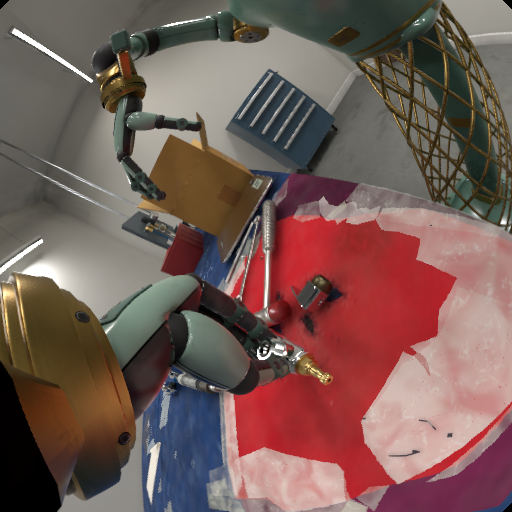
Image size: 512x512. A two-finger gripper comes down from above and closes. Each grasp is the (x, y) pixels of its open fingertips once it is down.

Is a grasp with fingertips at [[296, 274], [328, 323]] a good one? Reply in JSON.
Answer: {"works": true}

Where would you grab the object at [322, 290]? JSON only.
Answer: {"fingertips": [[300, 309], [331, 266]]}

